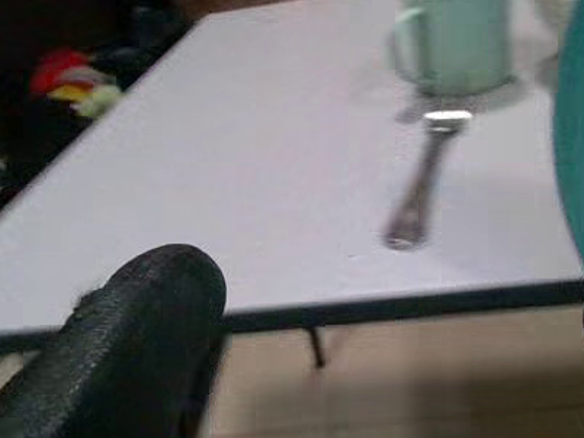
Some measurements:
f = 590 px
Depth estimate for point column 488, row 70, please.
0.417 m from the camera.
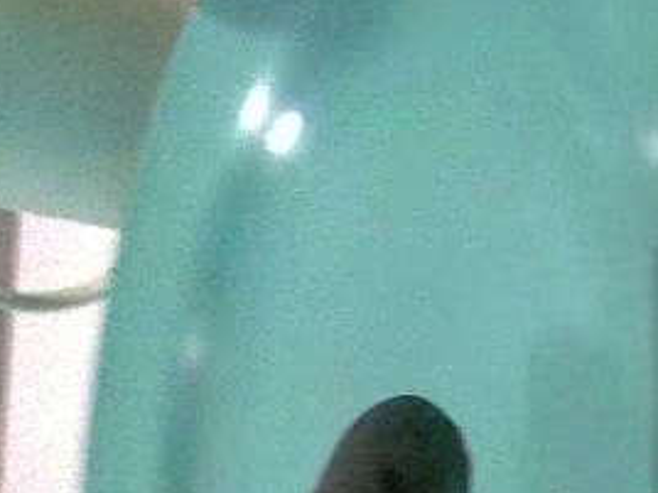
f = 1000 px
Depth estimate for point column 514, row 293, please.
0.149 m from the camera.
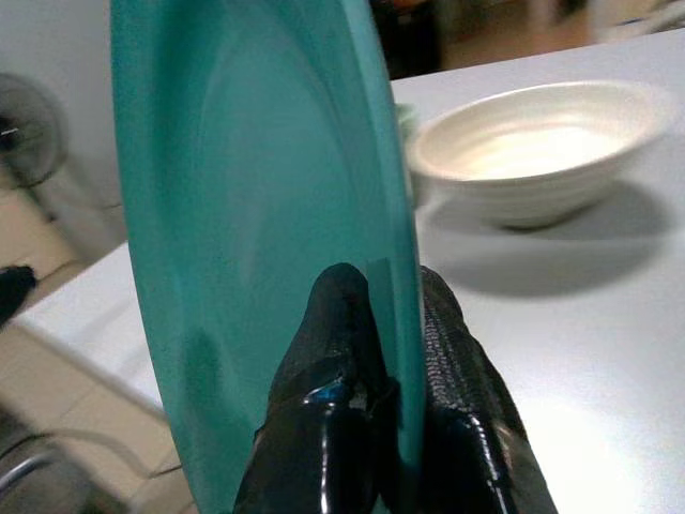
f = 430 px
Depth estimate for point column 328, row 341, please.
0.066 m from the camera.
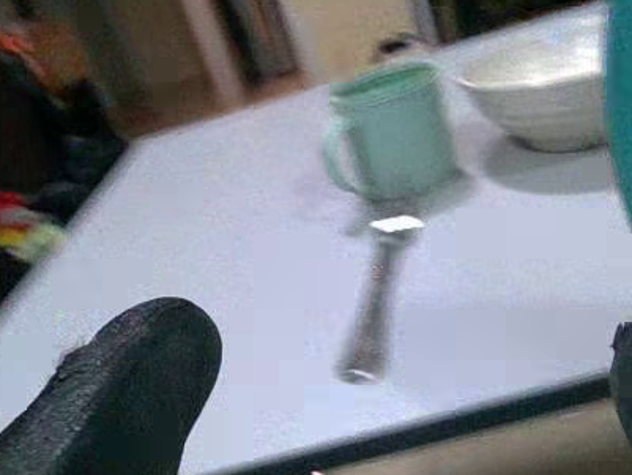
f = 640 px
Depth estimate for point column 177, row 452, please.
0.086 m from the camera.
